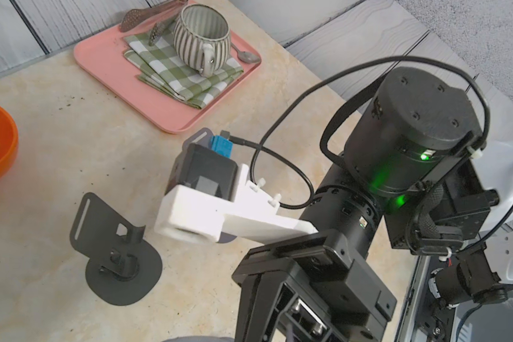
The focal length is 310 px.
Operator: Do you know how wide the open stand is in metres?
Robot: Approximately 0.095 m
